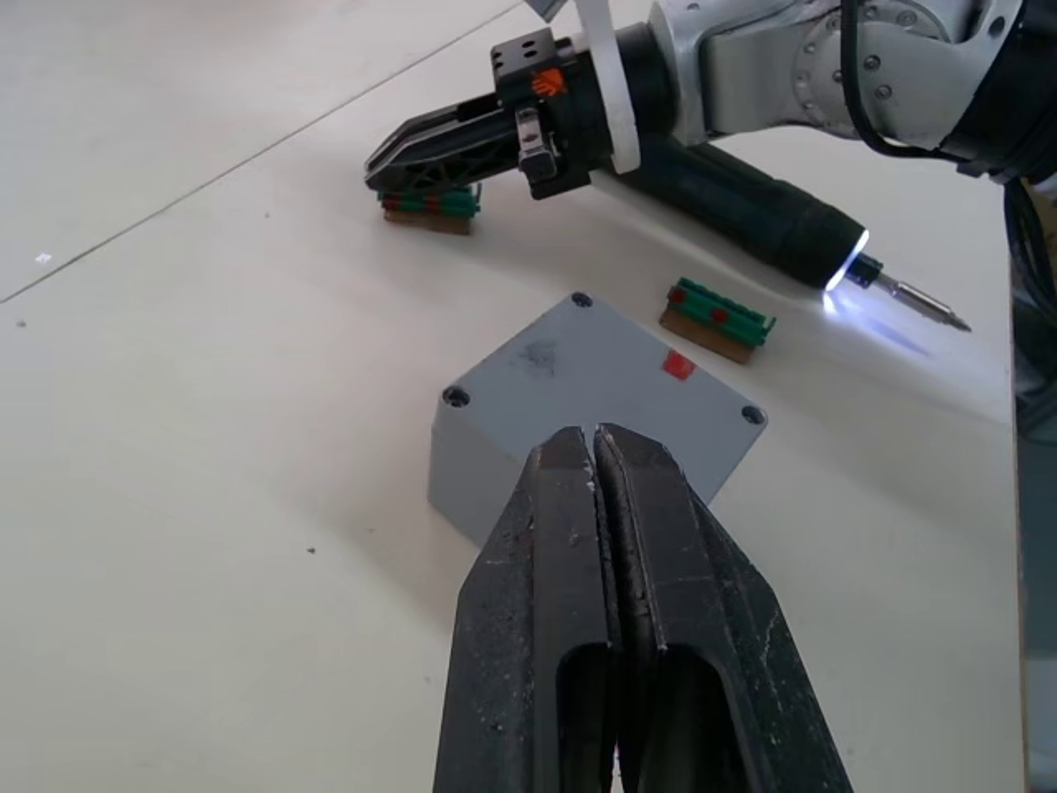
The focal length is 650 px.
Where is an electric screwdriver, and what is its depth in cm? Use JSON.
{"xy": [734, 187], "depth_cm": 34.2}
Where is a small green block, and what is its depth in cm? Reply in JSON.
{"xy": [430, 207], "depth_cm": 31.3}
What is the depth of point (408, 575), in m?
0.212
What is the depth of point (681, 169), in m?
0.348
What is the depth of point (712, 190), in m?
0.344
